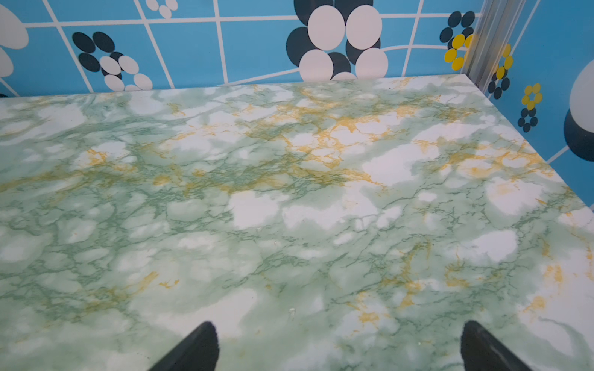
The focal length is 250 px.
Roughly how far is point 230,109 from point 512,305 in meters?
0.348

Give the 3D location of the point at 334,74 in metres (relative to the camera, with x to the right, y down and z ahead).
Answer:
(0.066, -0.172, 0.416)

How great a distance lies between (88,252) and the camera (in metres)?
0.227

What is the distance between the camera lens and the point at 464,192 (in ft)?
0.713

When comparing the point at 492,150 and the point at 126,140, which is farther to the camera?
the point at 126,140

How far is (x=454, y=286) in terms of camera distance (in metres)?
0.166

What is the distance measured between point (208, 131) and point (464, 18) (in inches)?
15.58

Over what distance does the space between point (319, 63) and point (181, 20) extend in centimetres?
19.6

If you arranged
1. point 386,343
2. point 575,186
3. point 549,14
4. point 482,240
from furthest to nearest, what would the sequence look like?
point 549,14 → point 575,186 → point 482,240 → point 386,343

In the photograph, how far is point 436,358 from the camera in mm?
141

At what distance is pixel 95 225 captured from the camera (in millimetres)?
245

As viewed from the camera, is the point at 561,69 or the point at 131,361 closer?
the point at 131,361

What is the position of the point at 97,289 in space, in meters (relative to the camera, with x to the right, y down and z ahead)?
(-0.139, 0.070, 0.205)

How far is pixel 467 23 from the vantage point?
353 millimetres

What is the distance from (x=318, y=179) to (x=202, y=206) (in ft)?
0.355

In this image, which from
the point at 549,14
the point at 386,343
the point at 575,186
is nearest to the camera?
the point at 386,343

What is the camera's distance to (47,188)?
11.12 inches

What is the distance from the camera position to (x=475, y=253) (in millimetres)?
179

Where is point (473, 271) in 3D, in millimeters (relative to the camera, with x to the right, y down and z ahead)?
(133, 61, 171)

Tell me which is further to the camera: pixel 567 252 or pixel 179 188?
pixel 179 188

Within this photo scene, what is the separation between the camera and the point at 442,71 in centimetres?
40.2

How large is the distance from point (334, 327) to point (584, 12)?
1.300ft

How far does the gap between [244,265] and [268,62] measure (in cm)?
31.7
